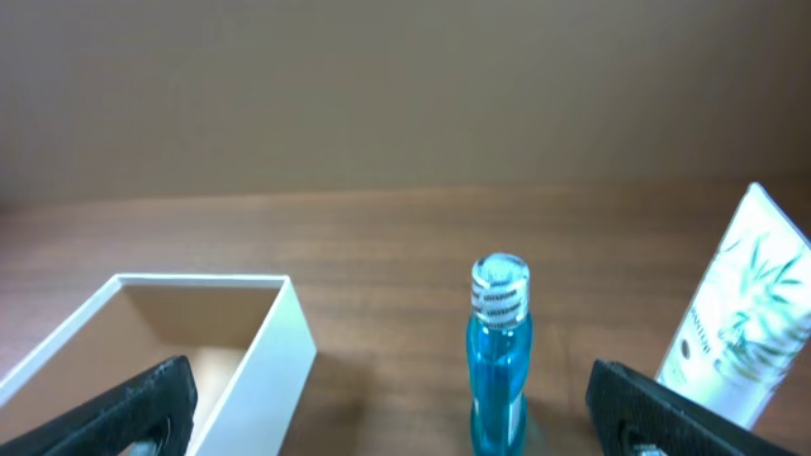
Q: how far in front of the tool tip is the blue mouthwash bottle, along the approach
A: That'd be 112 mm.
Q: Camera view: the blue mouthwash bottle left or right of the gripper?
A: Right, no doubt.
